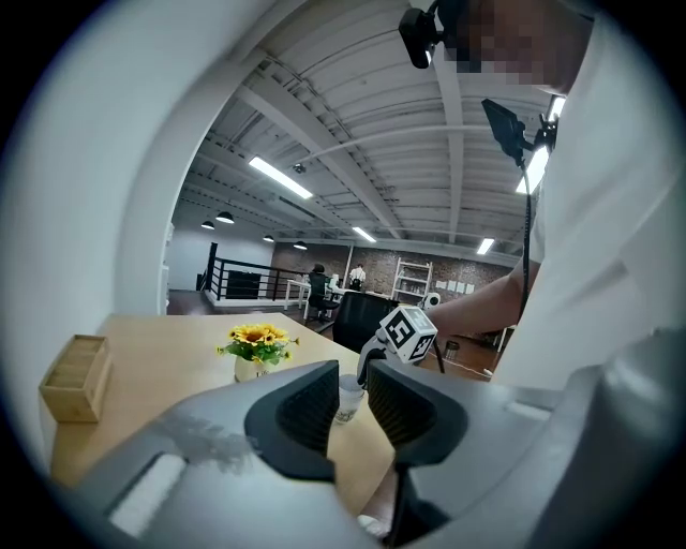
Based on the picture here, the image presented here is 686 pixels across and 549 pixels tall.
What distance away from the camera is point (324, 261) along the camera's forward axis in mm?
5473

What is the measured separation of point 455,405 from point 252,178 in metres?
3.87

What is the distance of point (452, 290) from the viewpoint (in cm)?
412.9

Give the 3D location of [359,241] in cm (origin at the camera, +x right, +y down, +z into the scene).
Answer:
(46.4, -114.6, 536.4)

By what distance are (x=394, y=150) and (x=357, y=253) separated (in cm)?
359.7

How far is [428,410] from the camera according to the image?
0.05 meters

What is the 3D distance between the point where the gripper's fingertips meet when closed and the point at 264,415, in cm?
7.5

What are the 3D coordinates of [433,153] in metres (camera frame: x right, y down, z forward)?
(1.202, -1.675, 1.748)

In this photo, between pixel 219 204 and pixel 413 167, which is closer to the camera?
pixel 413 167

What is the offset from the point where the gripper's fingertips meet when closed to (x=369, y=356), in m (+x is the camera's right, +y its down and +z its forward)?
(0.043, 0.121, 0.216)

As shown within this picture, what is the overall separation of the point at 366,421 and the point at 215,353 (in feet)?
1.65

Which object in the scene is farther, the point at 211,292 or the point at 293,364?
the point at 211,292

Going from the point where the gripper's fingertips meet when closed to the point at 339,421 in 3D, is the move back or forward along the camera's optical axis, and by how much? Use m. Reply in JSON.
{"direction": "forward", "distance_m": 0.204}

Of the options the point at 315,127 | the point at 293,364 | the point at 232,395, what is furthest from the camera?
the point at 315,127

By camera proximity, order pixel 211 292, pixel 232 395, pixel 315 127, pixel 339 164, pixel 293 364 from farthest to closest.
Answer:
pixel 211 292 → pixel 339 164 → pixel 315 127 → pixel 293 364 → pixel 232 395

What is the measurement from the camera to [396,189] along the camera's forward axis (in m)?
2.77

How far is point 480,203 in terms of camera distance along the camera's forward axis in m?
2.35

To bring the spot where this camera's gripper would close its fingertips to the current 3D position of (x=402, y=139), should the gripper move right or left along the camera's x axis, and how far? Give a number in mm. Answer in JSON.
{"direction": "right", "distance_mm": 734}

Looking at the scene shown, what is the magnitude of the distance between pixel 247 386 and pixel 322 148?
236.6 cm

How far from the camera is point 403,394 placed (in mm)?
69

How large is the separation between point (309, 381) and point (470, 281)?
5.27m

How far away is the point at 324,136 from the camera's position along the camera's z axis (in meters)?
1.69

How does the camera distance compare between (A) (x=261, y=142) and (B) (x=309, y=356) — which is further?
(A) (x=261, y=142)

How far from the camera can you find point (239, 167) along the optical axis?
2471mm

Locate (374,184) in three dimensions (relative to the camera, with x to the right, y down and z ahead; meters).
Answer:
(0.542, -1.716, 2.794)

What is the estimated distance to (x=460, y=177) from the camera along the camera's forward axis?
1785mm

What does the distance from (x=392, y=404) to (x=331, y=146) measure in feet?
8.35
